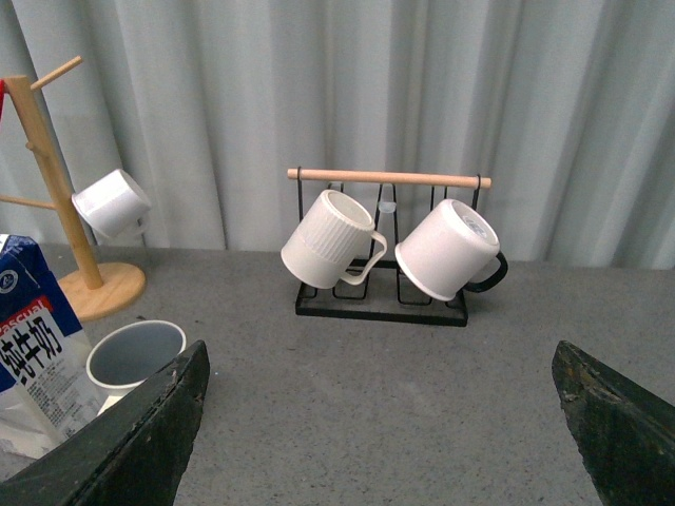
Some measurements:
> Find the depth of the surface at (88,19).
55.3cm
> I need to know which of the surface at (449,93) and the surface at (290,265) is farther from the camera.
The surface at (449,93)
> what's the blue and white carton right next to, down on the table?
a mug with a grey inside
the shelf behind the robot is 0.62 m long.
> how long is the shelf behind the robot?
0.62 m
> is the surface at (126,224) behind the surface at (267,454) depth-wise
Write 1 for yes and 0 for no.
1
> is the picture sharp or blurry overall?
mostly sharp
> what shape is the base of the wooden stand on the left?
it's a flat round disc.
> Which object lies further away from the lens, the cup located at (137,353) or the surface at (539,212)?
The surface at (539,212)
